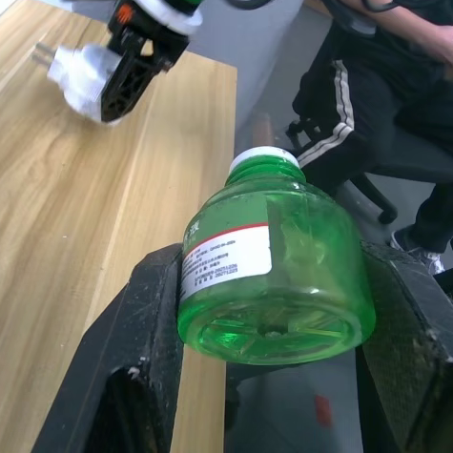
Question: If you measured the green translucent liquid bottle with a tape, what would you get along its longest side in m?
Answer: 0.057

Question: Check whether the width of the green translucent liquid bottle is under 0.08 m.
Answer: yes

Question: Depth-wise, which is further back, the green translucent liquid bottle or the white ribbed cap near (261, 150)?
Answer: white ribbed cap

